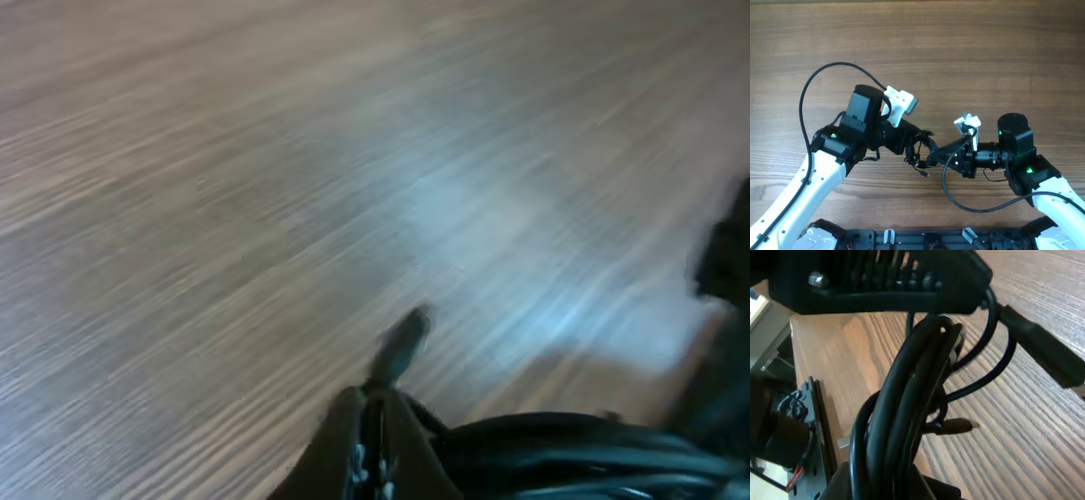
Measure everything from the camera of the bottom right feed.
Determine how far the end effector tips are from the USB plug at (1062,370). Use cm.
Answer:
7.0cm
